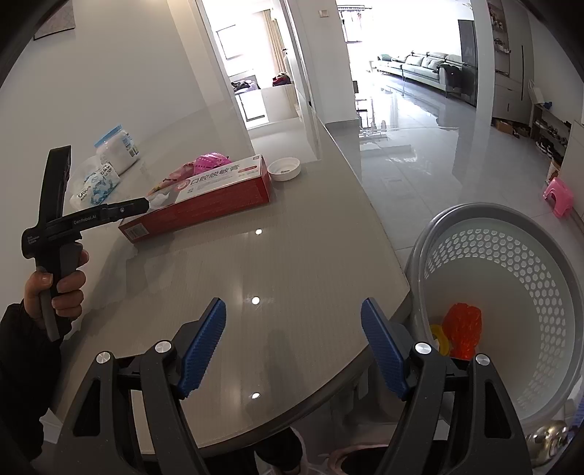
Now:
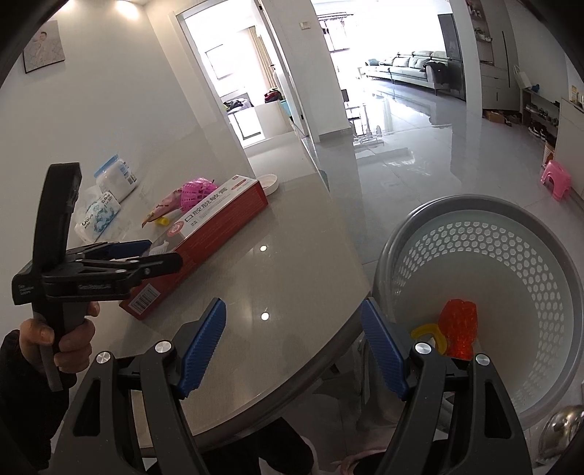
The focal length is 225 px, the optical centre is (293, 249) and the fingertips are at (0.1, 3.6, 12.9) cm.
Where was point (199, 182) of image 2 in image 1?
[214, 157]
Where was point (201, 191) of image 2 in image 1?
[216, 166]
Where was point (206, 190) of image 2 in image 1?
[220, 166]
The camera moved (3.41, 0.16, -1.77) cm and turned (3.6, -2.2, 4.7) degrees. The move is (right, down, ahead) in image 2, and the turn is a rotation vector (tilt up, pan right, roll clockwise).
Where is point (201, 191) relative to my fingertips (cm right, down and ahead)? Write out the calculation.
Same point in image 1: (216, 166)
Lens distortion: too large to triangulate
Depth ≈ 29.4 cm
Right of the camera ≈ -13.2 cm
Down from the camera ≈ -8.3 cm
Offset = (right, down, depth) - fingertips = (-13.2, -8.3, 29.4) - (0.1, 3.6, 12.9) = (-13.3, -11.9, 16.5) cm
Is that point where the fingertips would close? no
